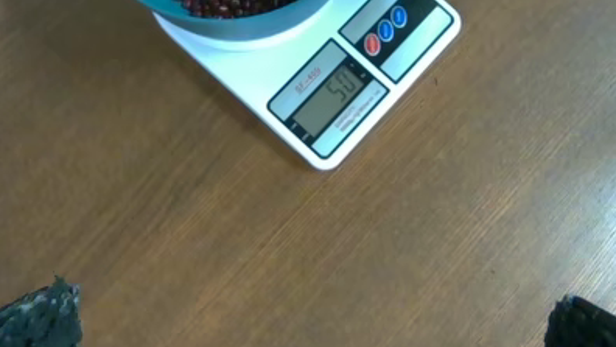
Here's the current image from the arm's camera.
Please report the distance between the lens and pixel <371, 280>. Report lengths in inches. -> Around 13.3in.
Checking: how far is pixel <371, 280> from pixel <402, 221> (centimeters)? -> Around 4.5cm, point to point.
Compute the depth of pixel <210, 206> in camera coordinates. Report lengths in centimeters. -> The depth is 35.2cm.
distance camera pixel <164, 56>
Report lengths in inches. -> Maybe 14.8in.
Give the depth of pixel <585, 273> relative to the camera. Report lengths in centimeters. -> Pixel <585, 273> sits about 33.5cm away.
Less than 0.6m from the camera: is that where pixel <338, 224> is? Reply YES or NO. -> YES
